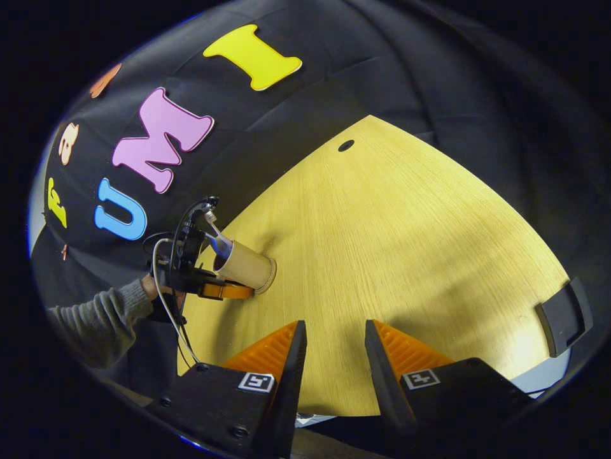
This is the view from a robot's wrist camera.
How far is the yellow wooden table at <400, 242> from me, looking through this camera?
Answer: That's 23.2 cm.
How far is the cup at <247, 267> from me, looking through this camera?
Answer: That's 36.7 cm.
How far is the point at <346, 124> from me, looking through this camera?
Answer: That's 57.9 cm.
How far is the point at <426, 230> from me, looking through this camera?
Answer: That's 21.4 cm.
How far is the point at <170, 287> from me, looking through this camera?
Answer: That's 27.8 cm.
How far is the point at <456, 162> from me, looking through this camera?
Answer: That's 22.4 cm.
